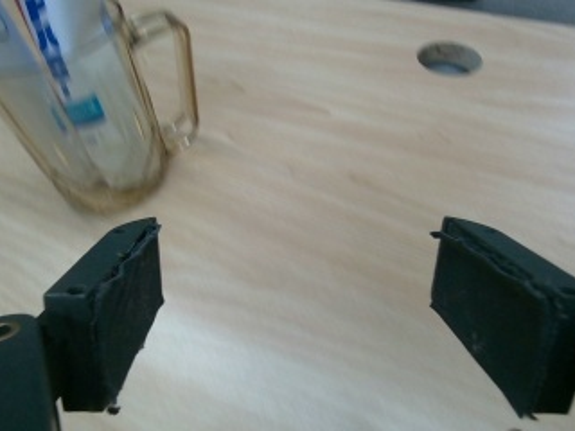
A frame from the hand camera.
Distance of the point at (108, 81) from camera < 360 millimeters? yes
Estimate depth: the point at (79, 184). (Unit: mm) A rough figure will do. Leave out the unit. 215
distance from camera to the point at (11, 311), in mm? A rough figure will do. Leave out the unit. 194
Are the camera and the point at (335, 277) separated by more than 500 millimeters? no
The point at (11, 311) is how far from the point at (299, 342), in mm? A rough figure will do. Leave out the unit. 150
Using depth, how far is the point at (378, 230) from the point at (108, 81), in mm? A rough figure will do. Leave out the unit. 161
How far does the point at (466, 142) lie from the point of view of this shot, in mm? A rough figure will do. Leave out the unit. 263
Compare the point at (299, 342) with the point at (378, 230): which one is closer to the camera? point at (299, 342)
